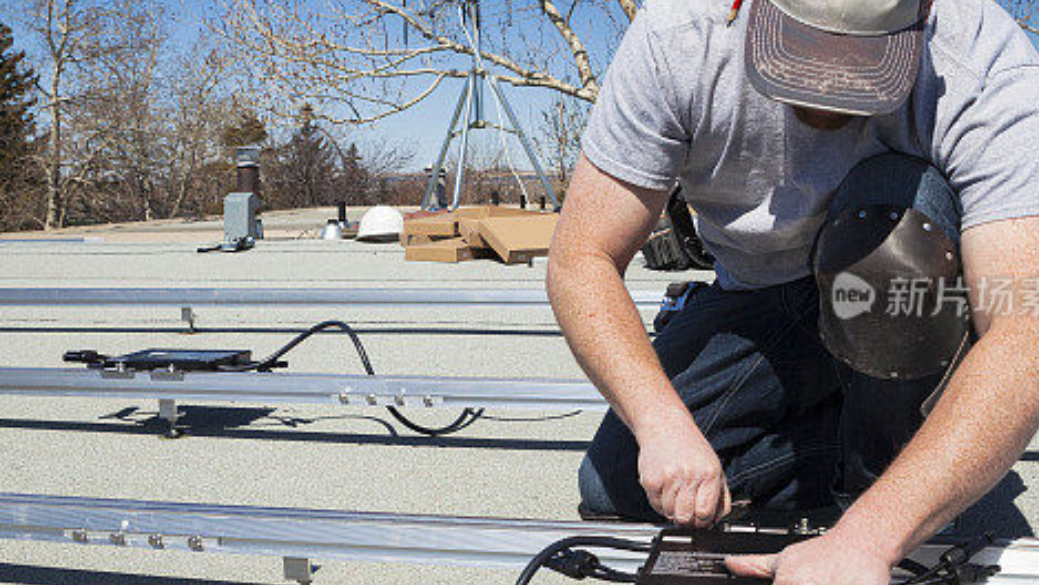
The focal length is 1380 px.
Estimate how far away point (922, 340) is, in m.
1.405
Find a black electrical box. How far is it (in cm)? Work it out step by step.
Location: (165, 360)
Endpoints: (63, 360), (278, 364)
Span in pixels = √((278 - 63)² + (364 - 360)²) = 215 px
True span ≈ 41.1 cm
Depth = focal length × true span / span in pixels = 1380 × 41.1 / 215 = 263.8 cm
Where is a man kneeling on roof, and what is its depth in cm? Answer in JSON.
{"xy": [823, 240], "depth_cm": 144.4}
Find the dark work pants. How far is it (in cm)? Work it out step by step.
Location: (778, 384)
Endpoints: (645, 517), (951, 193)
Span in pixels = √((951 - 645)² + (517 - 193)²) = 446 px
True span ≈ 54.2 cm
Depth = focal length × true span / span in pixels = 1380 × 54.2 / 446 = 167.7 cm
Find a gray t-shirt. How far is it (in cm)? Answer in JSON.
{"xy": [805, 165], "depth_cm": 147.0}
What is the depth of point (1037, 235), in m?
1.288
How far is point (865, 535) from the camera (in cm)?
117.9
